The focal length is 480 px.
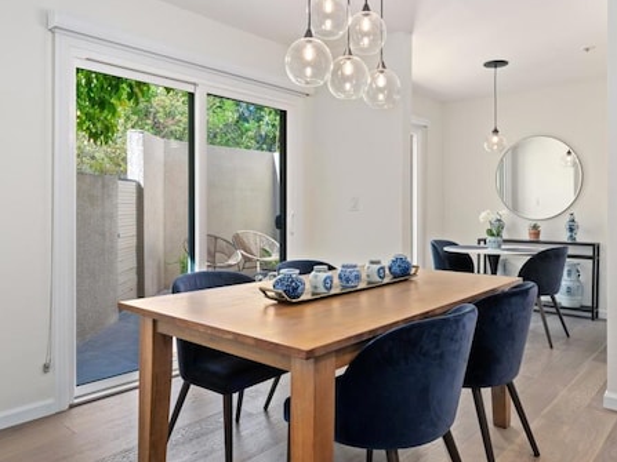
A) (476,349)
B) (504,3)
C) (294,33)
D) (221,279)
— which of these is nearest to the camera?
(476,349)

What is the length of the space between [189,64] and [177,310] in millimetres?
2088

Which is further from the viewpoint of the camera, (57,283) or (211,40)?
(211,40)

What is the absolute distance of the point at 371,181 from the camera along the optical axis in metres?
3.76

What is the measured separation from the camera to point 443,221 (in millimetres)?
5901

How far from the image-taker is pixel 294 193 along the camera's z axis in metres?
4.06

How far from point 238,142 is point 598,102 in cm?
363

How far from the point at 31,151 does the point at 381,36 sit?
6.31ft

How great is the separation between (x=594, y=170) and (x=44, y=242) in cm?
483

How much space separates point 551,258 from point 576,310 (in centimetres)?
137

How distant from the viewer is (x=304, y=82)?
2103 mm

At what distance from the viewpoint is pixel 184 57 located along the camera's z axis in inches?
126

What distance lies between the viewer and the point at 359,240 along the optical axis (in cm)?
388

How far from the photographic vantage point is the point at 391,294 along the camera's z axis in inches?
81.2

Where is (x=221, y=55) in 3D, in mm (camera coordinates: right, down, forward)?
(-622, -1268, 3493)

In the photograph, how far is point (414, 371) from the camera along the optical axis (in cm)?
142

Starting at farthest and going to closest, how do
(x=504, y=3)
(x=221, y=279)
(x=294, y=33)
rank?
(x=294, y=33), (x=504, y=3), (x=221, y=279)

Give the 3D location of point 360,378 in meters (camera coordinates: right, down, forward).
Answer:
(0.16, 0.44, 1.45)

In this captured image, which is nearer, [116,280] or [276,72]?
[116,280]

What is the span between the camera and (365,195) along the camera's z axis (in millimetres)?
3827

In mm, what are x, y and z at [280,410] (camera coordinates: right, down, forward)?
(-147, 993, 2728)

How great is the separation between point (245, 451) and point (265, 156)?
7.70 ft
